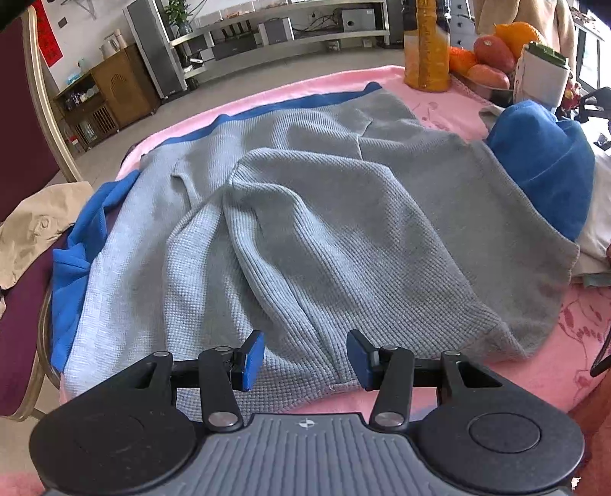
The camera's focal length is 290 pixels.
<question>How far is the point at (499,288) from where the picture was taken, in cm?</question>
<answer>18.2 cm</answer>
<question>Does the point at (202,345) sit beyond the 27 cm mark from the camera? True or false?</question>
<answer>false</answer>
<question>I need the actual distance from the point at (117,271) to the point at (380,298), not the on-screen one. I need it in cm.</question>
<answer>26.6 cm</answer>
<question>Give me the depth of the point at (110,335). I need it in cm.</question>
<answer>22.0 cm</answer>
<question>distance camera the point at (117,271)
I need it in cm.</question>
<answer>25.9 cm</answer>
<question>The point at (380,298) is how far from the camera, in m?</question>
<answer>0.199 m</answer>
